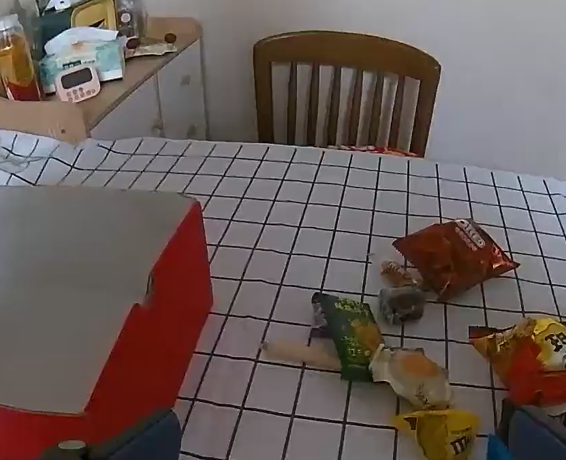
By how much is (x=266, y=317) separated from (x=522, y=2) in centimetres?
104.8

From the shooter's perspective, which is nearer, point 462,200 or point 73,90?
point 462,200

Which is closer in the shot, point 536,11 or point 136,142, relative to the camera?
point 136,142

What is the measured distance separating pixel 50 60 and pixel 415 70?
765 mm

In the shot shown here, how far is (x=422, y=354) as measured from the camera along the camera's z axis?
0.364 metres

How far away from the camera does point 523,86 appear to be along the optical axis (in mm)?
1162

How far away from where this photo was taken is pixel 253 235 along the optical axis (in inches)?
21.30

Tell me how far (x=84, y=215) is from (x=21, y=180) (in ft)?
0.944

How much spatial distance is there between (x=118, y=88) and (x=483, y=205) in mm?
660

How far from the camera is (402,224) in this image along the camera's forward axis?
1.814 feet

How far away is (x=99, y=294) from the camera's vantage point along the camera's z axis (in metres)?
0.465

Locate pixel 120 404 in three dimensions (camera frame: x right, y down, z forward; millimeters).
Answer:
(-97, 98, 275)

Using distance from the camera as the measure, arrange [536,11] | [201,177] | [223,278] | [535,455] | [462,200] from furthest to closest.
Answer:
[536,11] > [201,177] > [462,200] > [223,278] > [535,455]

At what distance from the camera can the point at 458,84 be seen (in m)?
1.199

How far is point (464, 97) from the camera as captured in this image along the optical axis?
3.981ft

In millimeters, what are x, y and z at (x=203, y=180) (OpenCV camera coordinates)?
(-100, -62, 638)

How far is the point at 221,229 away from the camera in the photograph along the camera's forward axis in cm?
55.1

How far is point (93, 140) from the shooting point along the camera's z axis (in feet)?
2.416

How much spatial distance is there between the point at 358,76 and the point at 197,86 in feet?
1.313

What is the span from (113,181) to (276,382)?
0.390m

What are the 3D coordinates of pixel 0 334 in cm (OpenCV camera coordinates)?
(-27.1, 9.0, 42.4)

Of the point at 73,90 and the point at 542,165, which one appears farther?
the point at 542,165

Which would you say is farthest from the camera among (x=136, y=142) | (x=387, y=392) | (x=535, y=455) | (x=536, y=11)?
(x=536, y=11)
